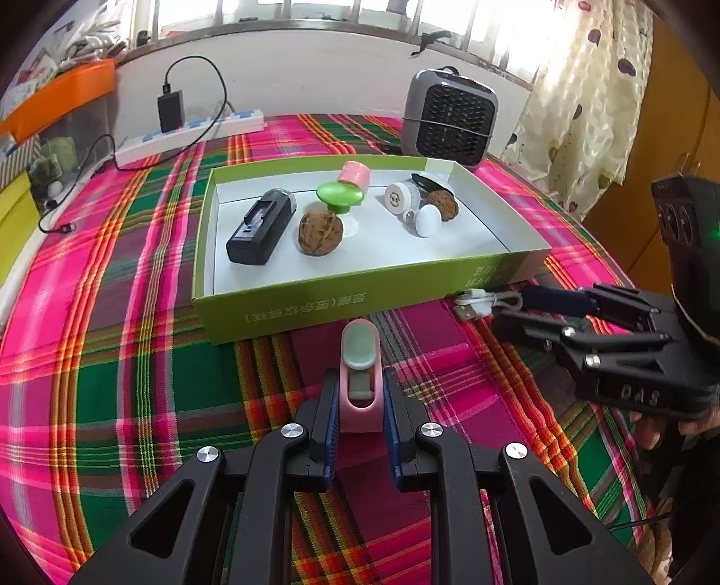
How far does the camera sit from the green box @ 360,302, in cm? 14.1 cm
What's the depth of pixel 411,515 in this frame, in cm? 9.2 cm
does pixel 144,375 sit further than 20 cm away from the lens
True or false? False
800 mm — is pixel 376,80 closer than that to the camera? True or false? True
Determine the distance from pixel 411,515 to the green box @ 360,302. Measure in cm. 10.6 cm
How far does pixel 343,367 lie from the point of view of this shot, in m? 0.112 m
